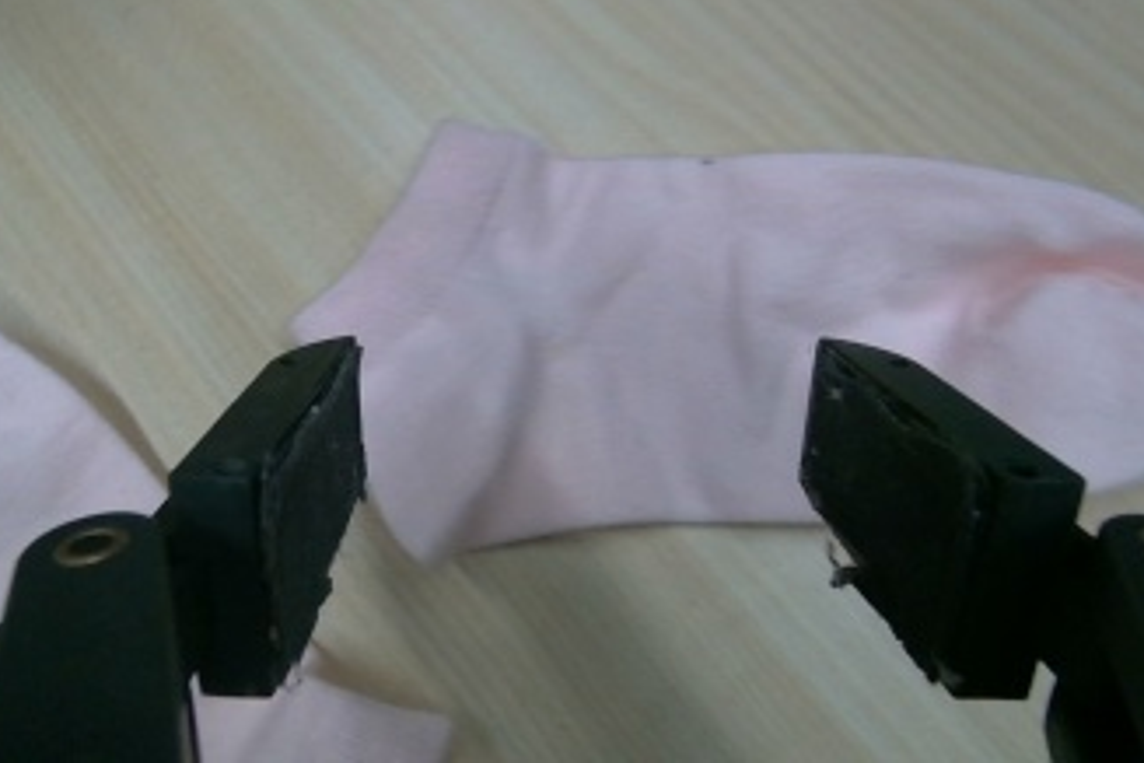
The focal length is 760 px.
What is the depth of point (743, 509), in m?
0.156
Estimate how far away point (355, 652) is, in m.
0.142
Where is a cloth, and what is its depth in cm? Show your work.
Location: (589, 302)
Edge pixels: (761, 155), (799, 520)
Apparent size = sqrt((799 - 761)**2 + (520 - 155)**2) = 367 px
Actual size ~ 8.6 cm
Distance = focal length * actual size / apparent size = 760 * 8.6 / 367 = 17.8 cm
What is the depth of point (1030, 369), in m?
0.171
